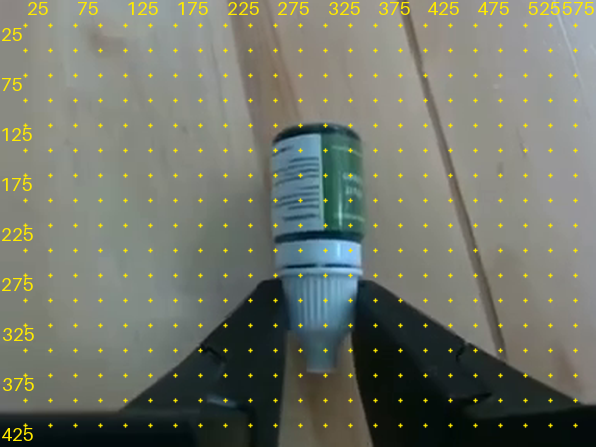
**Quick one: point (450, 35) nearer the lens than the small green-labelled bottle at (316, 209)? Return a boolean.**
False

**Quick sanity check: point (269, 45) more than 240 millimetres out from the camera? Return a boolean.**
False

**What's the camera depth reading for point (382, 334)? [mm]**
88

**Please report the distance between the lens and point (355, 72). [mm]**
126

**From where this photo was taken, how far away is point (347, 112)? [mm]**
124

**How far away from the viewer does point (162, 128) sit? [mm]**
120

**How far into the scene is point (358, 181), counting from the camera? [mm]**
104

